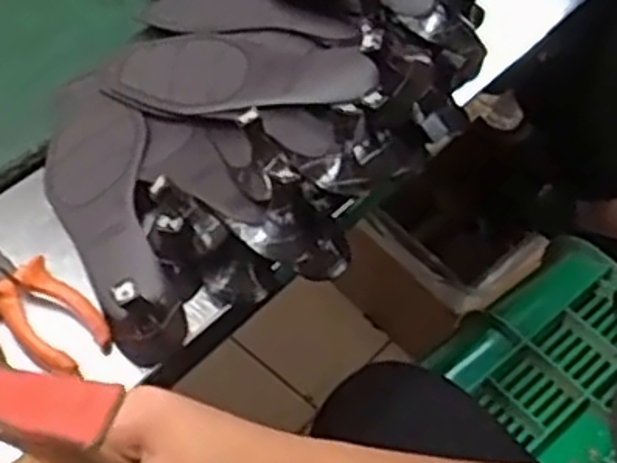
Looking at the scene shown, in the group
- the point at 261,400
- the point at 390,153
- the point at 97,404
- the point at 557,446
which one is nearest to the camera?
the point at 97,404

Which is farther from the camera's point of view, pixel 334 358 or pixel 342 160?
pixel 334 358

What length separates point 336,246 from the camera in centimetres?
63.9

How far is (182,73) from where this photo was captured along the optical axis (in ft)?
2.235

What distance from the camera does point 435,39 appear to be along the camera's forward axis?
26.69 inches

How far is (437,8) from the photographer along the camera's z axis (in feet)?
2.189

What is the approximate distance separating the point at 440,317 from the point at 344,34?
0.876 meters

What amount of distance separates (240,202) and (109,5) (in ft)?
1.137

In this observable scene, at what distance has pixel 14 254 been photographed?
0.629m

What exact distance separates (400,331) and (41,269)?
1004 mm

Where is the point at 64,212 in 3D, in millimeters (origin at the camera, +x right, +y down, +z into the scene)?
(-181, -14, 648)

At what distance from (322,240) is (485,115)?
789 mm

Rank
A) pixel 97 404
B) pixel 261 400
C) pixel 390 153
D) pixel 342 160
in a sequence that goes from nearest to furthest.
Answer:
pixel 97 404 < pixel 342 160 < pixel 390 153 < pixel 261 400

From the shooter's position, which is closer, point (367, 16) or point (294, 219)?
point (294, 219)

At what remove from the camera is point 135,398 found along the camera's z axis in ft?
1.230

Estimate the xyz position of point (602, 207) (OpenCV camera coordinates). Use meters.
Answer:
(0.407, -0.033, 1.203)

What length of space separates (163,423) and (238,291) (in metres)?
0.233

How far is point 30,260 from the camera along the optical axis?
612mm

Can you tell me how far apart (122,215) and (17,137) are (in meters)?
0.154

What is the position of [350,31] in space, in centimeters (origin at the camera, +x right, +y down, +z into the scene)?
(3.3, -15.9, 69.2)

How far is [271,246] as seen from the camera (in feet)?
1.874

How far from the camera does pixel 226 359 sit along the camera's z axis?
1447mm
